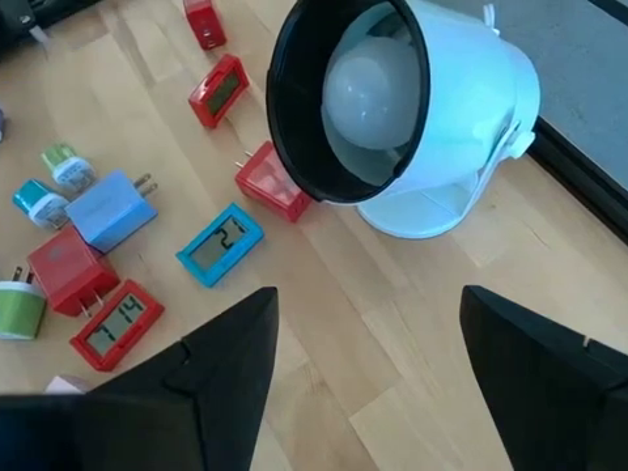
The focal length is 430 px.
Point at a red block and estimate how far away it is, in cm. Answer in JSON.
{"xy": [76, 275], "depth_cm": 32.5}
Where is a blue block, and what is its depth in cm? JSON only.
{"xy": [107, 213], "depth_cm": 34.5}
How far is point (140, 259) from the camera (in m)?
0.354
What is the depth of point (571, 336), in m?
0.076
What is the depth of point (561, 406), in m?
0.068
